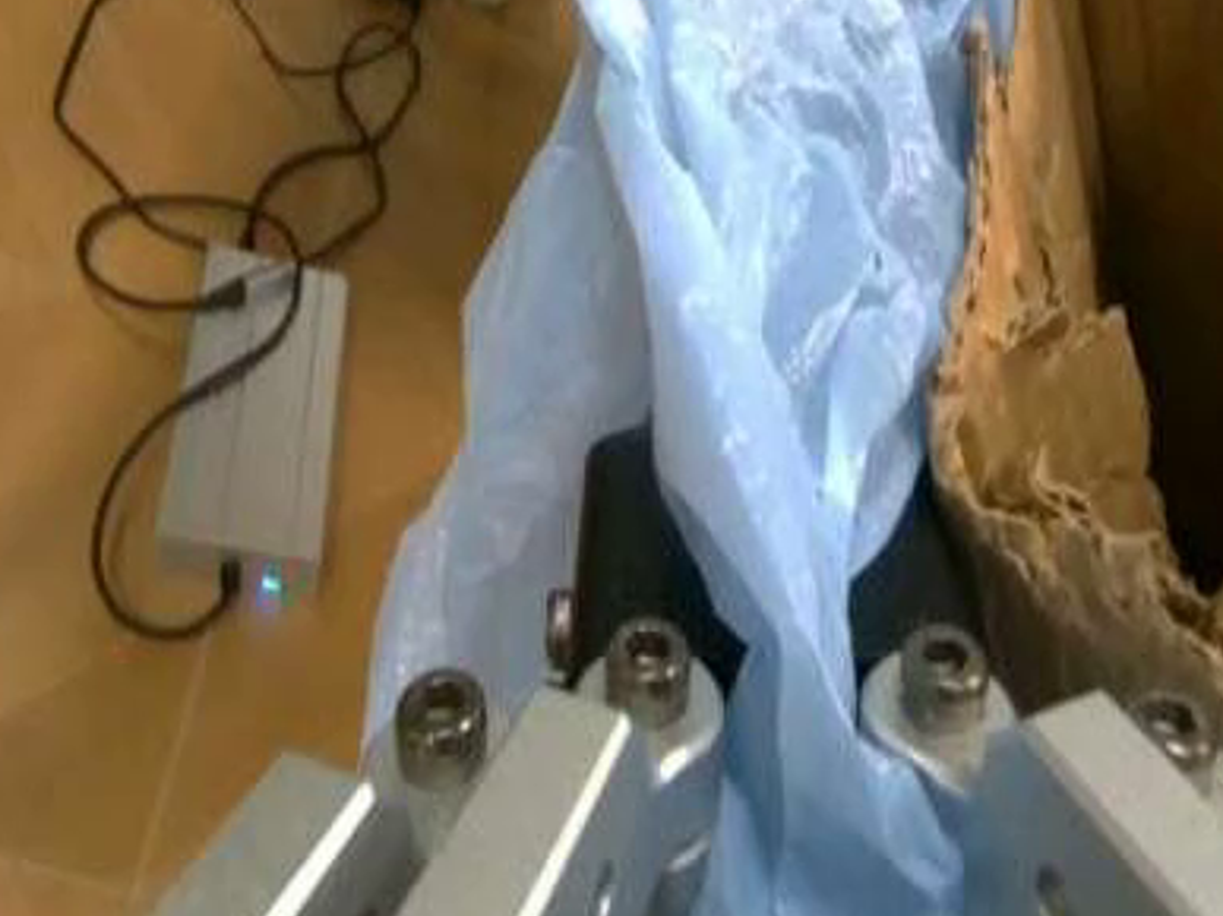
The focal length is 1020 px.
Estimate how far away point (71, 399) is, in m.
0.89
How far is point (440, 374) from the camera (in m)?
1.06
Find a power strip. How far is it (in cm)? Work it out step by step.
Pixel: (251, 421)
Edges: (188, 413), (328, 439)
Span in pixels = sqrt((328 - 188)^2 + (439 - 413)^2) = 142 px
Physical span: about 11.9 cm
Depth = focal length * physical span / span in pixels = 1020 * 11.9 / 142 = 85.5 cm
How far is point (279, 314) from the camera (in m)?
0.96
